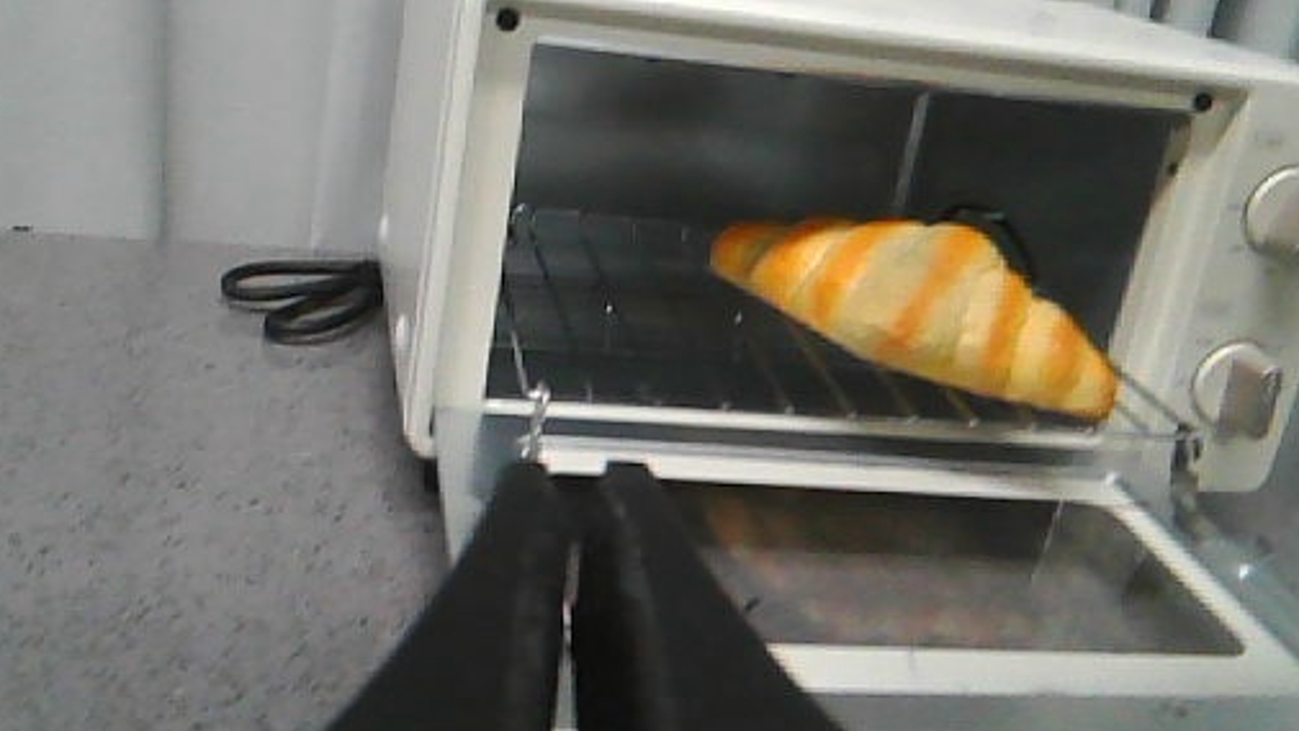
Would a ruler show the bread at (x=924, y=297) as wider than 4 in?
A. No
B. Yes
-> A
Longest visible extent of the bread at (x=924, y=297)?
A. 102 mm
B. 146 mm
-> B
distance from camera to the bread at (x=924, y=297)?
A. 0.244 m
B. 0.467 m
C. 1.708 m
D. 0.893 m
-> B
